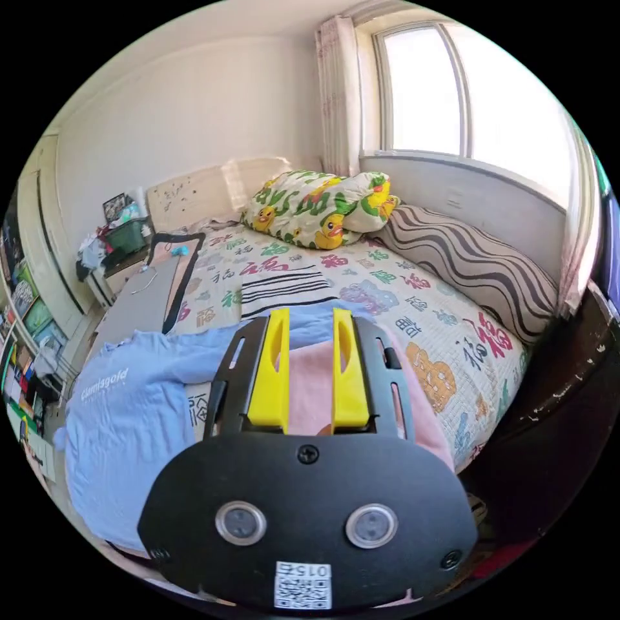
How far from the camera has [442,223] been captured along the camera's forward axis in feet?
2.538

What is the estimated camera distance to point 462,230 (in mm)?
678

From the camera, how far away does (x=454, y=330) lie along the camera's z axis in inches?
20.16

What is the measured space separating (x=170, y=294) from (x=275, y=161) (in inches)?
84.94

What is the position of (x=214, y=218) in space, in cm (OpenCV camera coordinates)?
(-103.9, -104.9, 166.5)

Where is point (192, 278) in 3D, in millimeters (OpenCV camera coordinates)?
(-673, -210, 908)

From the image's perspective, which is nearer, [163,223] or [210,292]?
[210,292]

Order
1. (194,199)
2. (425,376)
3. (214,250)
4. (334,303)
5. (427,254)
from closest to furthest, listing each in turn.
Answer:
(425,376), (334,303), (427,254), (214,250), (194,199)

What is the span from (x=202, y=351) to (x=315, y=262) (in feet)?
2.202

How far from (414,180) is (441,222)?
502 mm

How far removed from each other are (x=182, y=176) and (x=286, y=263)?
2.112 meters

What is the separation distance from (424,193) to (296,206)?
0.915 metres

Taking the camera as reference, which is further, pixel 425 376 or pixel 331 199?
pixel 331 199

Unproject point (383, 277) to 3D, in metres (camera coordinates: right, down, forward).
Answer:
(0.333, -0.173, 0.785)

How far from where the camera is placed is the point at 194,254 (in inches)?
48.27

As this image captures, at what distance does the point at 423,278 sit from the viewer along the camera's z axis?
2.537 ft

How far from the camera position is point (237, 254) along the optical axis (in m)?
1.094

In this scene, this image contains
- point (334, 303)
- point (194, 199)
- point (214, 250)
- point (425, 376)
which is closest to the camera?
point (425, 376)

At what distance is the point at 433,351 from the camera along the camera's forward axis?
0.465m

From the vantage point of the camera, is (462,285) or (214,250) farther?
(214,250)

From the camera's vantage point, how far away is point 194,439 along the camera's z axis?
0.324 m

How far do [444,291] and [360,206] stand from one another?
25.43 inches

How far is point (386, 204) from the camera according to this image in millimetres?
980
